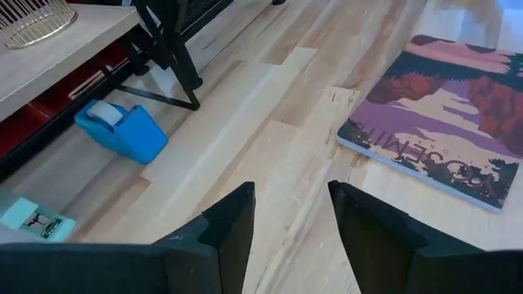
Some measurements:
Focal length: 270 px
Estimate the straight-line distance from the gripper tips to the pinkish book @ <435, 123>. No need to be exact. Don't use digits.
twenty-five centimetres

